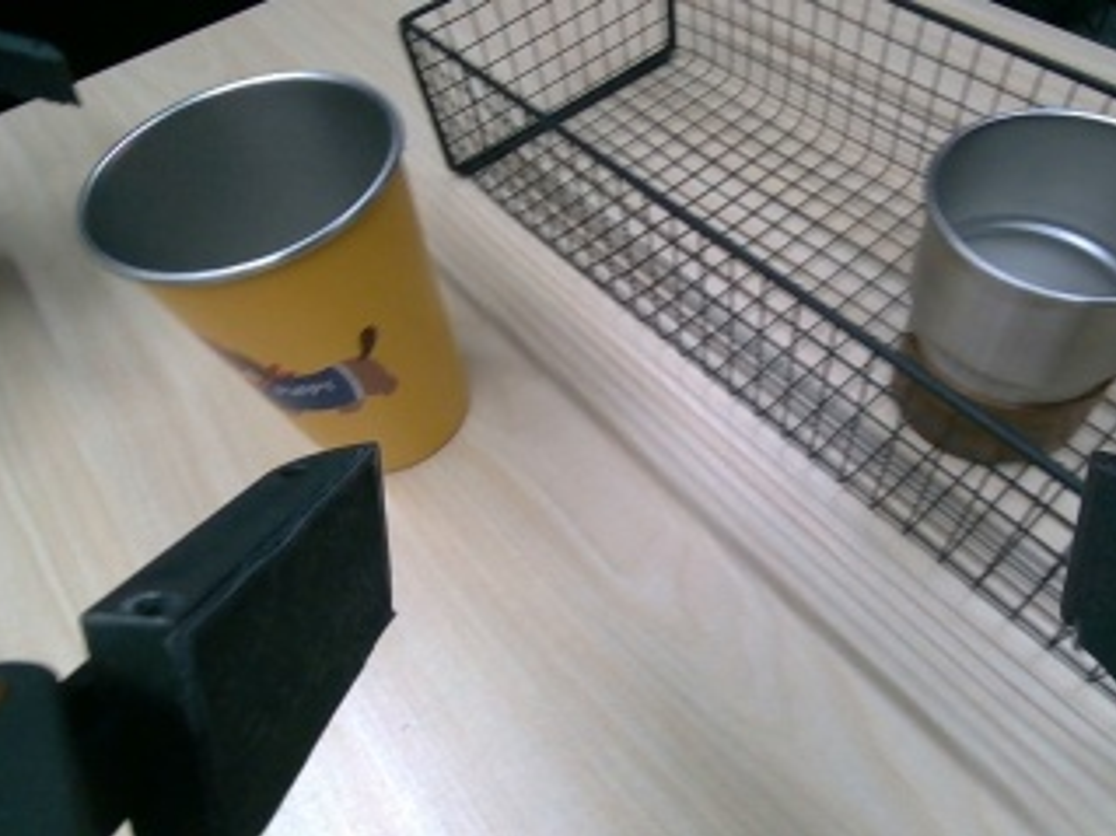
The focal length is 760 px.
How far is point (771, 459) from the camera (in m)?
0.265
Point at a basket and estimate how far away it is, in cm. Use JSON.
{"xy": [697, 134], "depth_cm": 37.2}
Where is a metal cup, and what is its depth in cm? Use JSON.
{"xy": [1079, 218], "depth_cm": 24.6}
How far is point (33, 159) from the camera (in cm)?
40.4
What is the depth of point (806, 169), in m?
0.348
